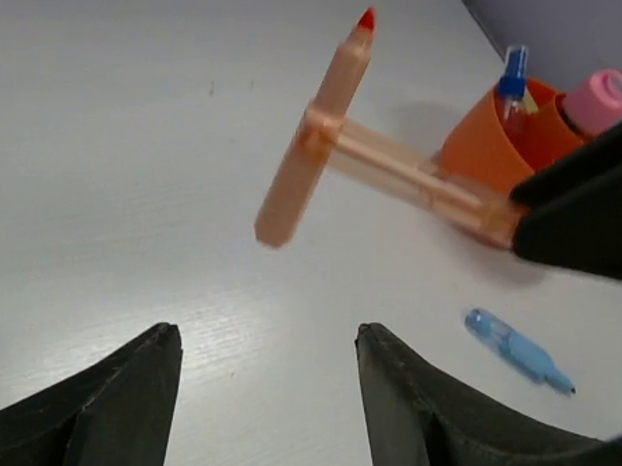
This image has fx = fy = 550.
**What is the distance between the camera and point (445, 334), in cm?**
43.9

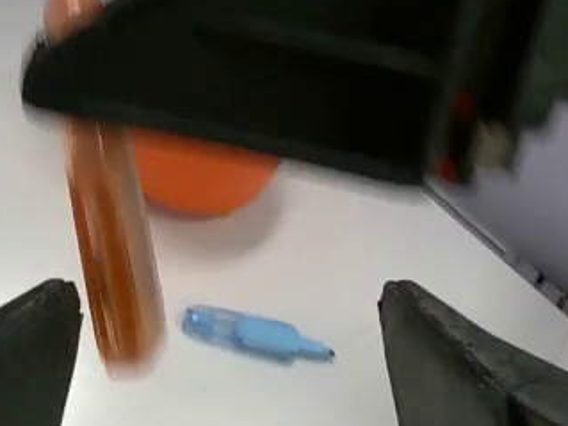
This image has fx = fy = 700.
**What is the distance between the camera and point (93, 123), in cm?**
13.7

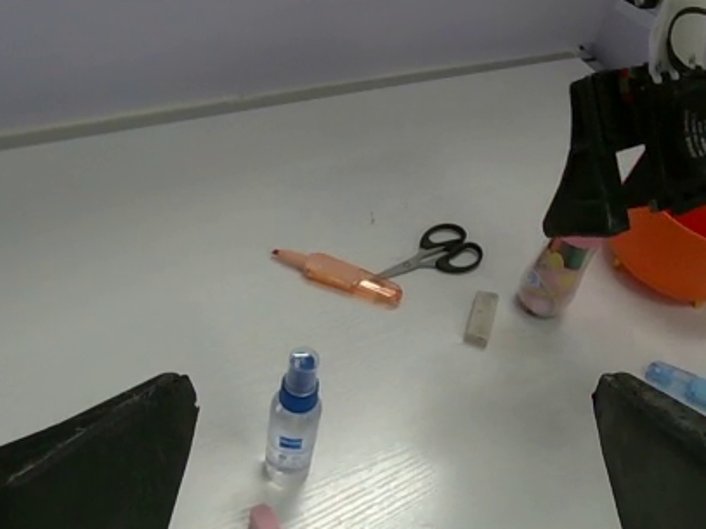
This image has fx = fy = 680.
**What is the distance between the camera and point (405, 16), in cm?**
79.7

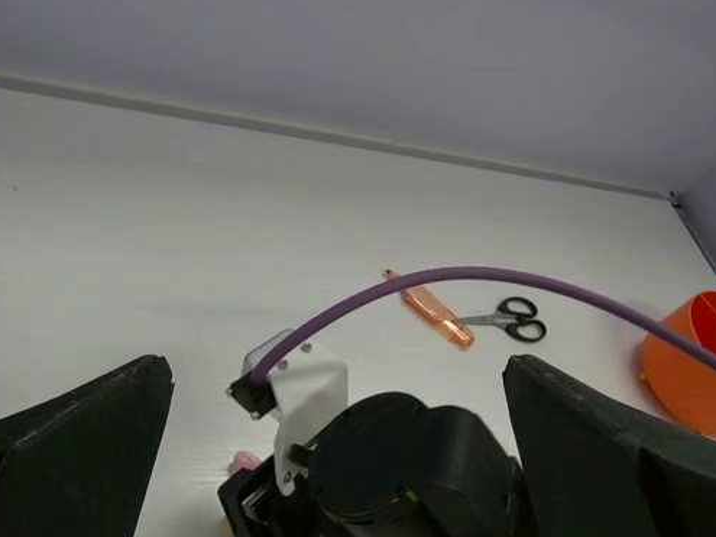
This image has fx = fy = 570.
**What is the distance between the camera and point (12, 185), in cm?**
50.6

